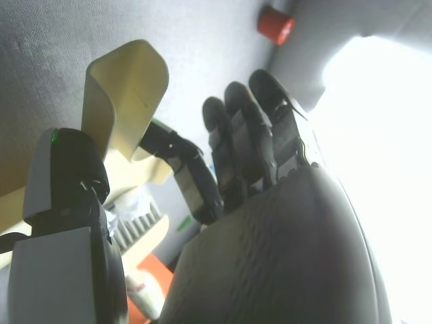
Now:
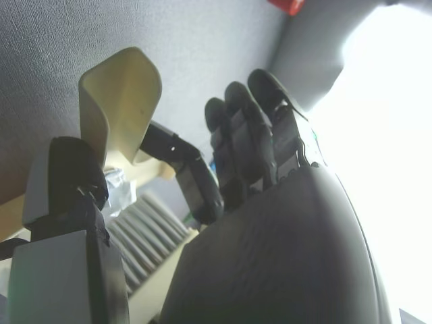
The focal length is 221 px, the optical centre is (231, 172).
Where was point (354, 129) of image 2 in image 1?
[337, 143]
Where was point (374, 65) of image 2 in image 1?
[352, 87]
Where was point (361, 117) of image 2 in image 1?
[343, 132]
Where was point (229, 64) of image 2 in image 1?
[223, 86]
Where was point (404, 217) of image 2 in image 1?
[386, 224]
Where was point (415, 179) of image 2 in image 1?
[394, 188]
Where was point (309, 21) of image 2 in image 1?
[294, 47]
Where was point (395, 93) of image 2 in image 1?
[371, 111]
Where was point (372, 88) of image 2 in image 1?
[352, 106]
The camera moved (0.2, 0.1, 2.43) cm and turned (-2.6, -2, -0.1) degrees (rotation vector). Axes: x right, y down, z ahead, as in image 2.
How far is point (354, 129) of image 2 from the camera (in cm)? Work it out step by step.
In image 1: (337, 143)
Lens distortion: small
Corrected for the turn = (337, 143) rotated by (2.6, 2, 0.1) degrees = (348, 132)
Disparity in x = 348 - 354 = -6 px, too small to triangulate
Estimated depth: about 36.4 cm
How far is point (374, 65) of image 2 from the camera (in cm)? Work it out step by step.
In image 1: (352, 87)
Lens distortion: small
Corrected for the turn = (352, 87) rotated by (2.6, 2, 0.1) degrees = (365, 74)
Disparity in x = 365 - 374 = -9 px, too small to triangulate
Estimated depth: about 27.9 cm
